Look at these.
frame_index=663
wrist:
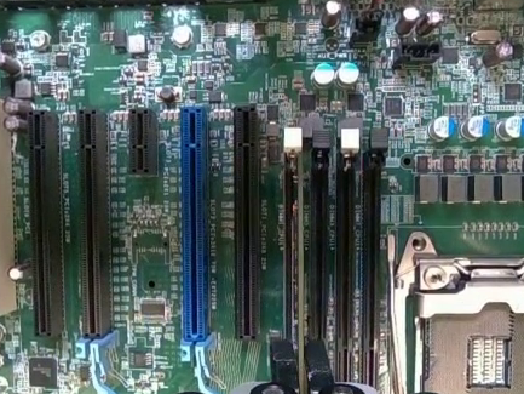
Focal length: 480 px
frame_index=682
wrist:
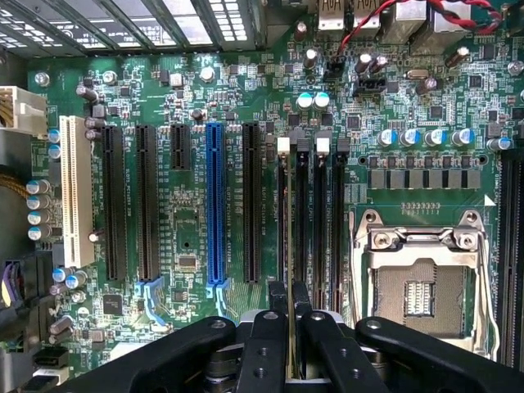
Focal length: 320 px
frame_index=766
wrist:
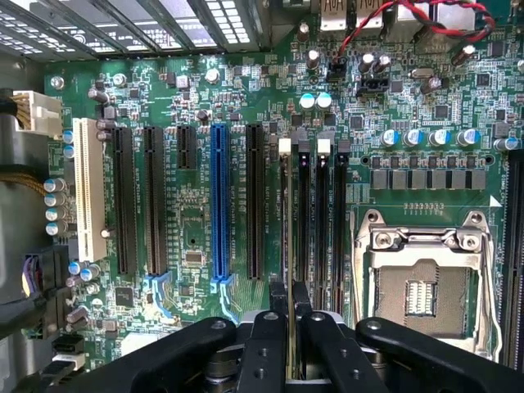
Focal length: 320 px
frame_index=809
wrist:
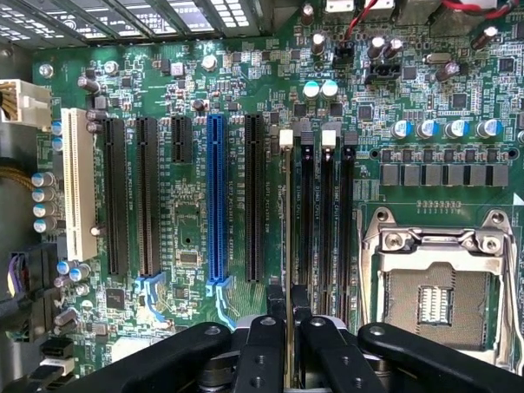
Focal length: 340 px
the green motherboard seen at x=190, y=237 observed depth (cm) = 19.7
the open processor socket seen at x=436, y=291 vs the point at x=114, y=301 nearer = open processor socket seen at x=436, y=291
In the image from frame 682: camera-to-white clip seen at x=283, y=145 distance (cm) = 16.7
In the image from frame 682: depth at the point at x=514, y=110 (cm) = 17.7
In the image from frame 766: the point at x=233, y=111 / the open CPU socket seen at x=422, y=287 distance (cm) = 15.0
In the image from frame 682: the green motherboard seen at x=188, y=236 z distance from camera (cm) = 19.2
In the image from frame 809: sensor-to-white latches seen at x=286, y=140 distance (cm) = 16.5
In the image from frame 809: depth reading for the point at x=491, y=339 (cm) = 17.6
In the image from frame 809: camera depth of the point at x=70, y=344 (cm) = 21.1
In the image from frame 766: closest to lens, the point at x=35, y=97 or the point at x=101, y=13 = point at x=101, y=13
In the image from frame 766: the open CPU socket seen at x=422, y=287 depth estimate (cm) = 18.4
